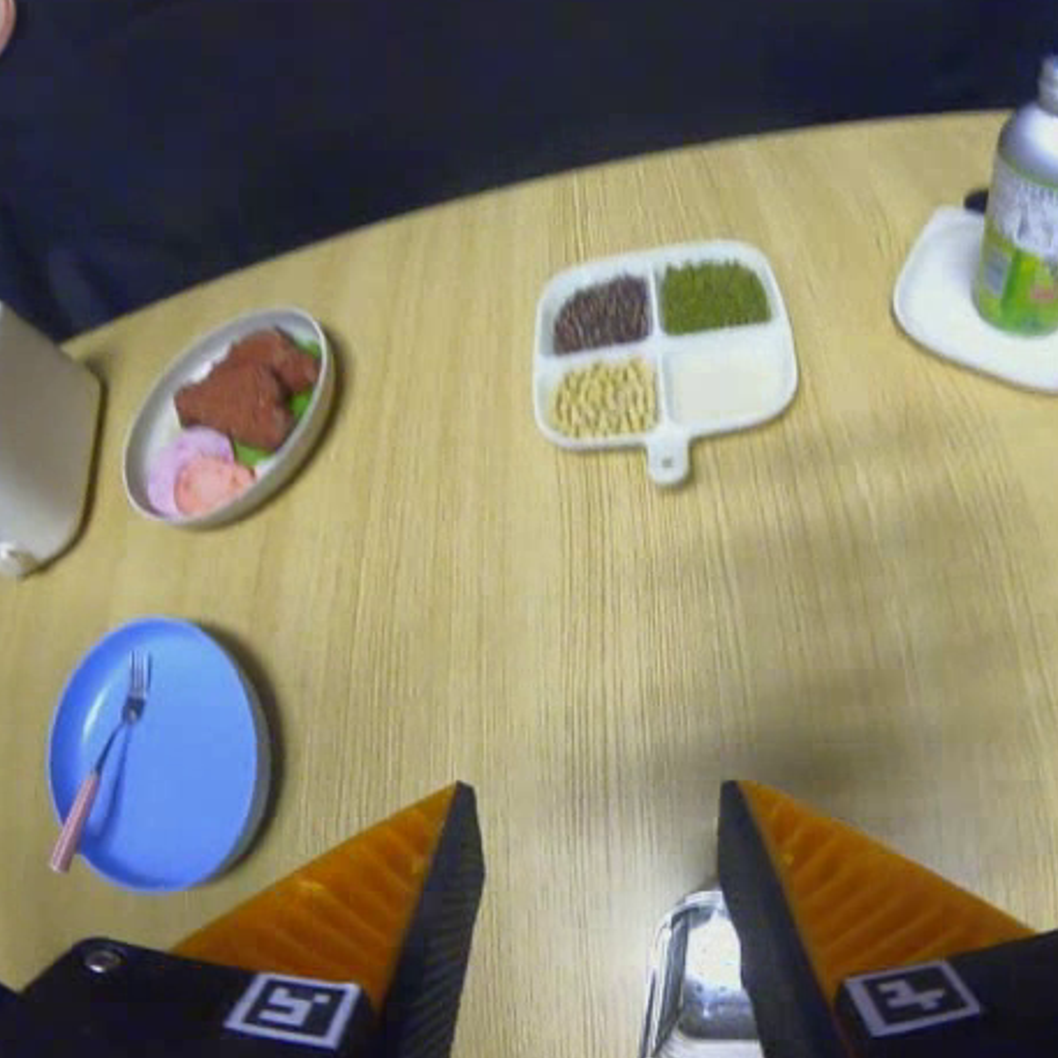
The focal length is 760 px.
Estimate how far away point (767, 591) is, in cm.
35.8
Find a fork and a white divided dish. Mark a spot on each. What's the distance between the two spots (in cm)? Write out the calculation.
Fork: pixel (135, 704), depth ≈ 42.5 cm
White divided dish: pixel (721, 369), depth ≈ 42.4 cm
Gap in the image plane ≈ 45.2 cm
Depth gap = 42.5 − 42.4 = 0.1 cm
Straight-line distance = √(gap in the image plane² + depth gap²) = √(45.2² + 0.1²) = 45.2 cm
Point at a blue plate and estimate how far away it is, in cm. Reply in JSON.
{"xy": [174, 816], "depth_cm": 37.5}
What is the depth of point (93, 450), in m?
0.595
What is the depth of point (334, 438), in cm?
50.3
